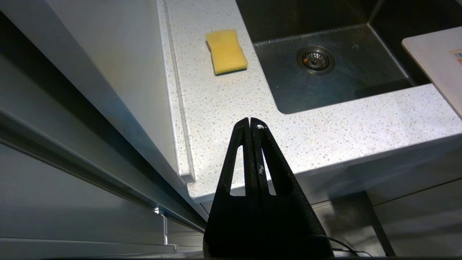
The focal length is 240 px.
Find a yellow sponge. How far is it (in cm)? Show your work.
Pixel: (226, 51)
Edges: (211, 55), (241, 47)
Apparent size = √((241 − 211)² + (55 − 47)²) = 31 px
Physical size ≈ 5.6 cm
Distance from the camera = focal length × physical size / apparent size = 240 × 5.6 / 31 = 43.4 cm
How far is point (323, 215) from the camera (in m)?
1.136
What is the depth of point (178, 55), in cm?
45.0
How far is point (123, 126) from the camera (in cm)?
17.5
